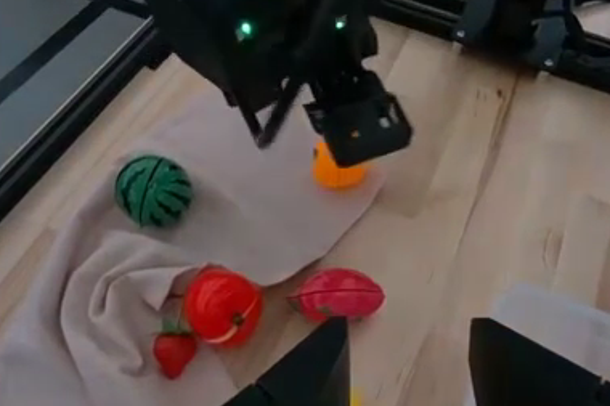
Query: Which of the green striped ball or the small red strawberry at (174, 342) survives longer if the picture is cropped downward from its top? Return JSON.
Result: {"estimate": "the small red strawberry"}
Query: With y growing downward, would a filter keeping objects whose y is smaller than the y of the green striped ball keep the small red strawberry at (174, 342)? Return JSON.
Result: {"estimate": "no"}
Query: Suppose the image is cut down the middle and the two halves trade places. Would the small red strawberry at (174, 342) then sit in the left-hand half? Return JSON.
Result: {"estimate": "no"}
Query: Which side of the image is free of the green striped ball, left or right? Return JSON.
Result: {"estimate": "right"}
